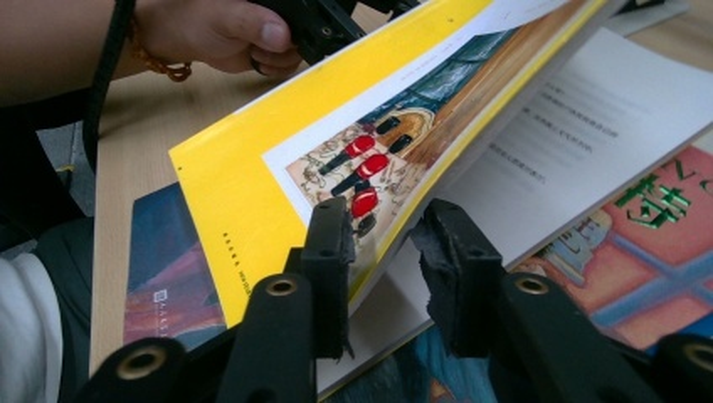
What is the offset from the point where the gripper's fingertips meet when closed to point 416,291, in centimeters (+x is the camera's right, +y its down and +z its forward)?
(1.3, 2.7, 2.3)

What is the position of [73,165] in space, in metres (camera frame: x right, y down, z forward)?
(-1.091, -0.140, 1.400)

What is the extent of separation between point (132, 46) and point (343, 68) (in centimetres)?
19.8

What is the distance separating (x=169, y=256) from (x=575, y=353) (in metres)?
0.17

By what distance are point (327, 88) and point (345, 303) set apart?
0.13m

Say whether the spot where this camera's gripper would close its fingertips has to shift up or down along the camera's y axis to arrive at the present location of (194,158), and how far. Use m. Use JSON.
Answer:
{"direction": "up", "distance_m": 0.027}

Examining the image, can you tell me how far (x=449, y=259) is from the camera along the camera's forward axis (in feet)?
0.25

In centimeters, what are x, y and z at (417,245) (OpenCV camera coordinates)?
(1.6, 1.1, 9.2)

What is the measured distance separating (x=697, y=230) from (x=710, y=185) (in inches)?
0.89

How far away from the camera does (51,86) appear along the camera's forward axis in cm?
28.9

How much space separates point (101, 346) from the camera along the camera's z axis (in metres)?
0.20

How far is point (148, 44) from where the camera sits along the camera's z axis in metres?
0.28

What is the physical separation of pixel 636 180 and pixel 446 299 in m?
0.12

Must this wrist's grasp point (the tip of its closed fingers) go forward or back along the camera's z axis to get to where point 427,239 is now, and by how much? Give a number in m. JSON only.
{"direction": "back", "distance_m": 0.021}

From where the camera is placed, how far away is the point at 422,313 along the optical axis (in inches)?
5.08

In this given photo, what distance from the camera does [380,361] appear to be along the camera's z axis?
0.12 metres

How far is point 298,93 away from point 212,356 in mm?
146

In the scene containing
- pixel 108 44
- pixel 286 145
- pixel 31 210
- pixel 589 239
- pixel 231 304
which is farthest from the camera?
pixel 31 210

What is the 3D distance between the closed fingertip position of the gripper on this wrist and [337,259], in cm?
4.3

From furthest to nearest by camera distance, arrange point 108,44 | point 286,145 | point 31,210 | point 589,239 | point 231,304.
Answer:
1. point 31,210
2. point 108,44
3. point 286,145
4. point 589,239
5. point 231,304

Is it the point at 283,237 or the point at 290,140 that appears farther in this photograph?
the point at 290,140

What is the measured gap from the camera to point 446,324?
77mm

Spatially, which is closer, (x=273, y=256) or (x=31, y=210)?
(x=273, y=256)

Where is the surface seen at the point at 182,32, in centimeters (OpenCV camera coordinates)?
(-12.8, -12.4, 26.7)

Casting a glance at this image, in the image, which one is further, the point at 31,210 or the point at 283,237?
the point at 31,210

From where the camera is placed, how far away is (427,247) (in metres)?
0.09

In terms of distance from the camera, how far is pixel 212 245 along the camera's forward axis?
0.472 ft
